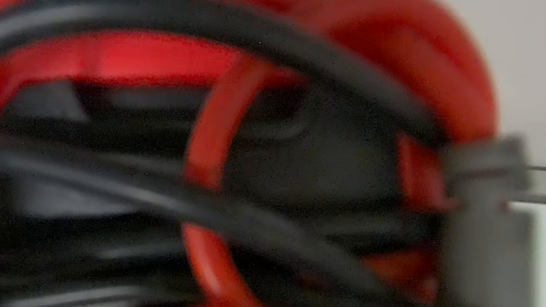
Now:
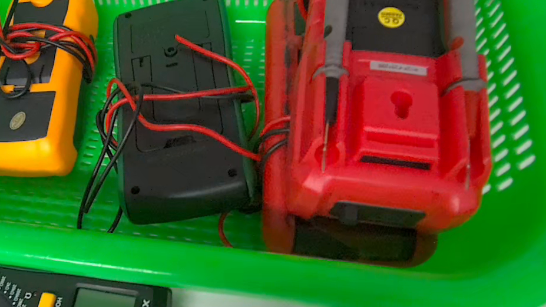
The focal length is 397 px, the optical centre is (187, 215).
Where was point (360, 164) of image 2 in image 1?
out of view
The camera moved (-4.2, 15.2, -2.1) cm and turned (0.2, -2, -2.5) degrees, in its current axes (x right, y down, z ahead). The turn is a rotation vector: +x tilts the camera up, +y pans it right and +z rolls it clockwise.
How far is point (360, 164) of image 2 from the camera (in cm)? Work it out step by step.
In image 1: out of view, so can't triangulate
Estimated depth ≈ 17.1 cm
